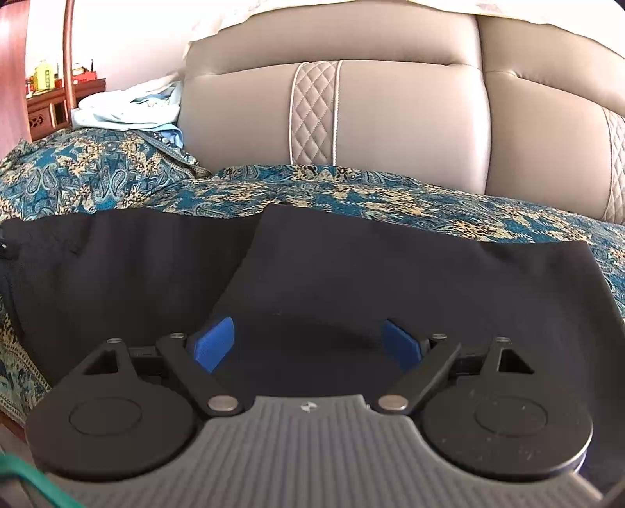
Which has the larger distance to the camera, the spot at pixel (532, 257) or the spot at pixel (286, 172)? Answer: The spot at pixel (286, 172)
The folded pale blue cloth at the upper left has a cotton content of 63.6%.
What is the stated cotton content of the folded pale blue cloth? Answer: The stated cotton content of the cloth is 63.6%.
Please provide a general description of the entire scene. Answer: A gripper with blue fingertip pads faces a surface covered in blue and gold patterned fabric, on which black material is spread. A padded, greyish-beige backrest with quilted panels stands behind it. Folded pale blue cloth and a wooden piece of furniture holding small items are visible at the upper left.
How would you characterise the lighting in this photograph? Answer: The scene is brightly and fairly evenly lit, with the upper background appearing nearly white.
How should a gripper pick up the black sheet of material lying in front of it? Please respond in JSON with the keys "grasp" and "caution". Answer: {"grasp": "Pinch a free edge or corner of the sheet between the fingertips and lift slowly.", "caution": "Avoid catching the patterned fabric underneath while closing the fingers."}
